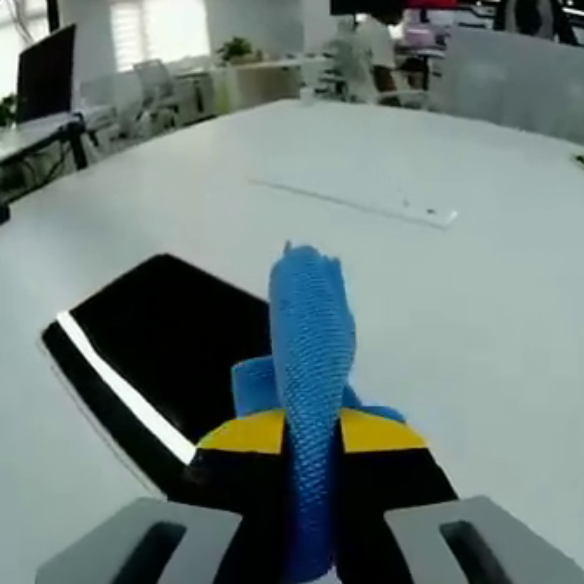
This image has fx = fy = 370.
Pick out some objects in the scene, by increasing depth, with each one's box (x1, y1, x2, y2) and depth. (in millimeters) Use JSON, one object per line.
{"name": "black tablet", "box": [42, 255, 270, 497], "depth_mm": 248}
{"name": "black computer monitor", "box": [16, 24, 75, 124], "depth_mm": 698}
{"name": "green potted plant", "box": [216, 37, 258, 66], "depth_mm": 3868}
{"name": "white office chair", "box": [134, 59, 197, 132], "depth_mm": 3995}

